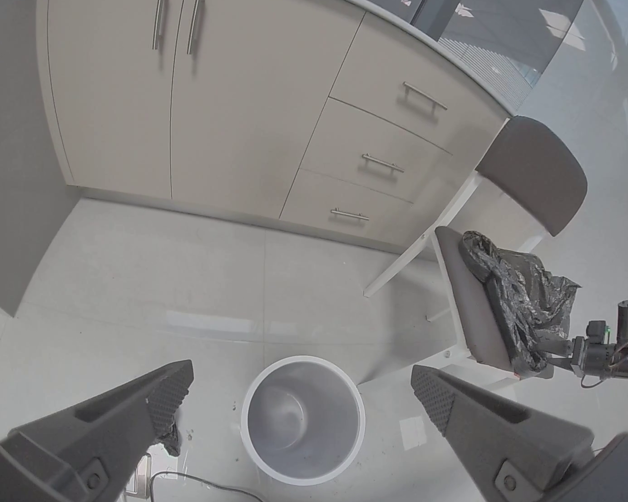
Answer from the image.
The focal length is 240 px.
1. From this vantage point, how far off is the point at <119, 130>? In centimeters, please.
47.5
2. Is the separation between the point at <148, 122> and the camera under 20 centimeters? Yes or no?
no
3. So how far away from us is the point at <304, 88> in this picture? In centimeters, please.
49.4
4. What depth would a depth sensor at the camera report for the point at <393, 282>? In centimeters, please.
103.5
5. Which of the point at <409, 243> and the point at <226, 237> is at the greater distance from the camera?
point at <409, 243>
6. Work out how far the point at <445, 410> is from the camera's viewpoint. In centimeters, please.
6.6
